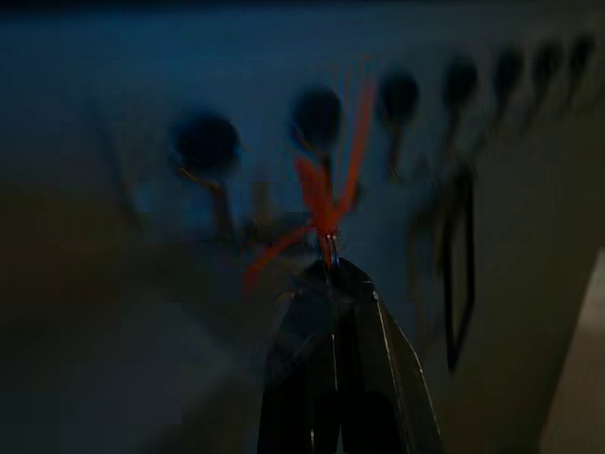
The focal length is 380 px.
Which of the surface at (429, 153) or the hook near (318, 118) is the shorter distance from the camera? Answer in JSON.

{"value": "hook near (318, 118)"}

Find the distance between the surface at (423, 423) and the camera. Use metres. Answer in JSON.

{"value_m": 0.064}

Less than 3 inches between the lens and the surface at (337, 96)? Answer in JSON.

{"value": false}

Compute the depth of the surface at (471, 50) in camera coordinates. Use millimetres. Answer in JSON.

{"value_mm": 145}

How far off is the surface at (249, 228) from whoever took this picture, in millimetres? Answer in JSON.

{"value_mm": 115}

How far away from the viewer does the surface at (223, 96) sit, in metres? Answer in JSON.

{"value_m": 0.098}

